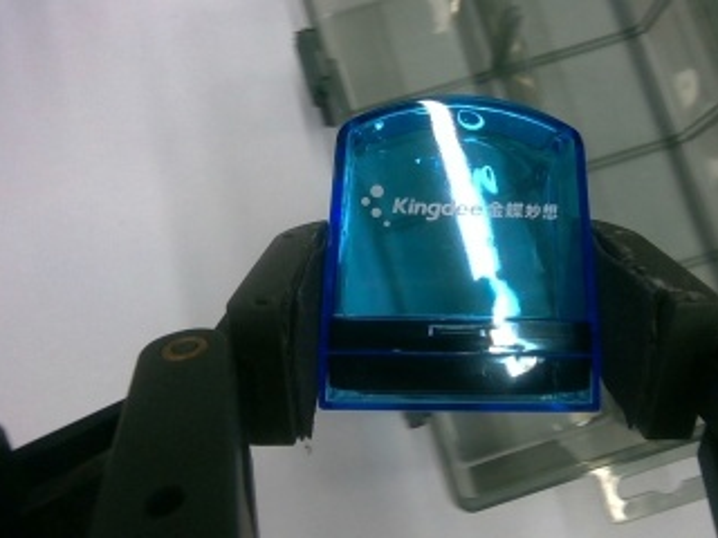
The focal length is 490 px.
What's the minimum gripper opening that fits around the translucent blue plastic case, in mm? -> 44
how far away is the translucent blue plastic case from the camera in this shot
[mm] -> 78
